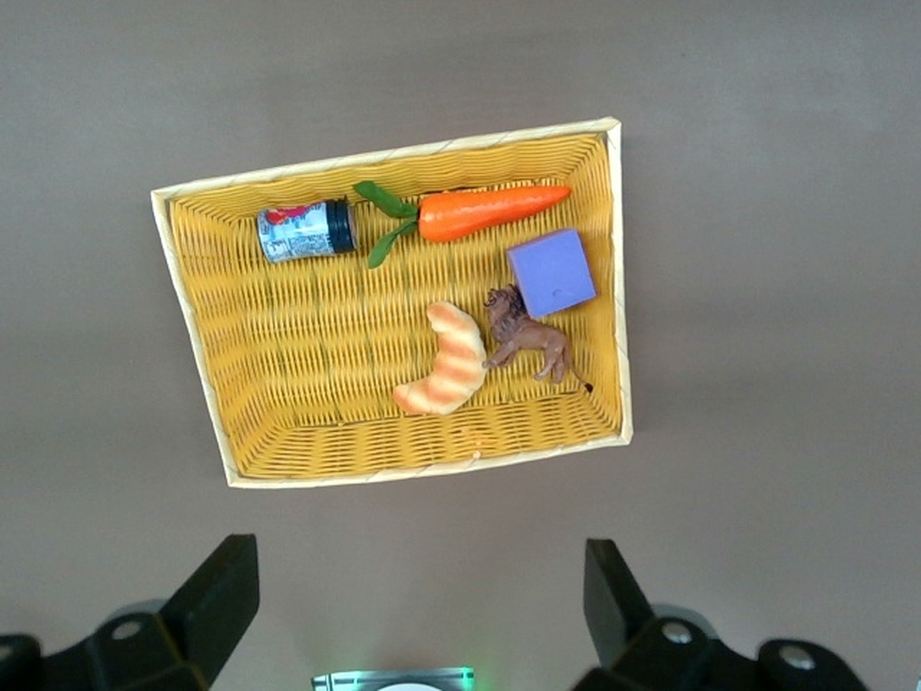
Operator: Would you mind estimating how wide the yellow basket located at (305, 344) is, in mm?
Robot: 382
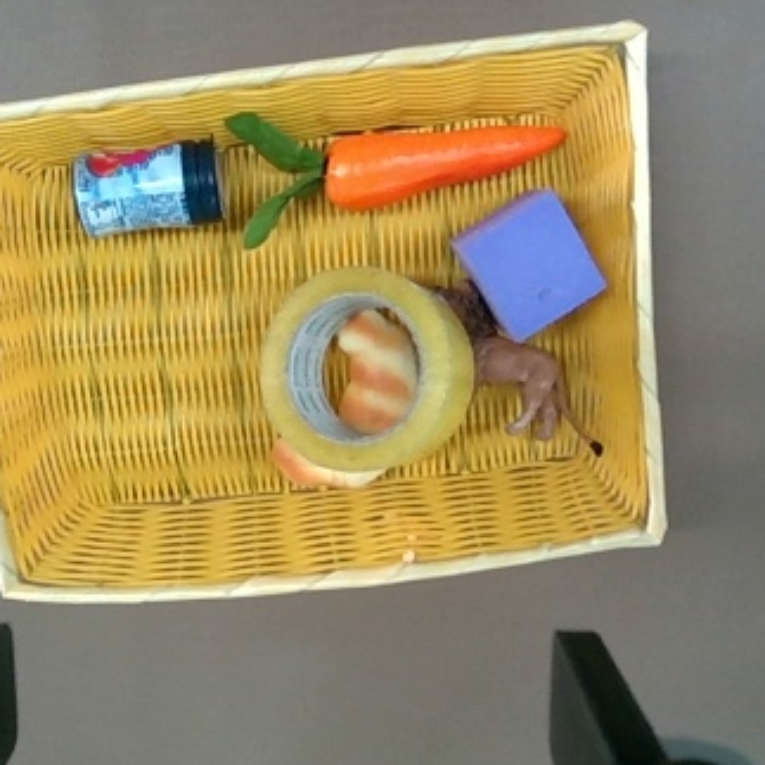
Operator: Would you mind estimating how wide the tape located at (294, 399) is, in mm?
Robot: 116
